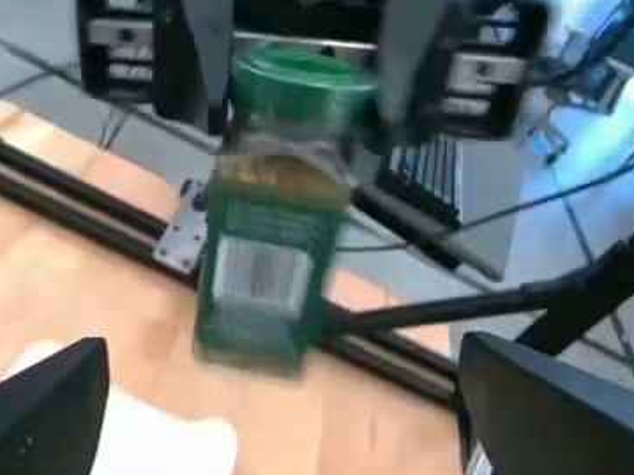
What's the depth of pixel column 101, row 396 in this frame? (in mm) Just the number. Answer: 97
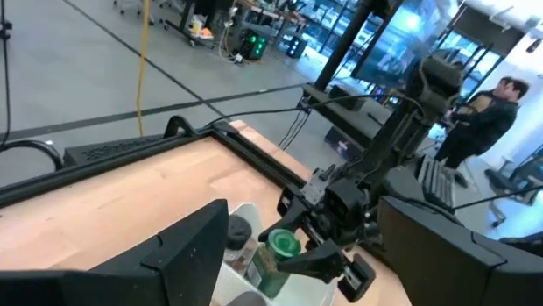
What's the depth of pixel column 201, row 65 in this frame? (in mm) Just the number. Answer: 3811
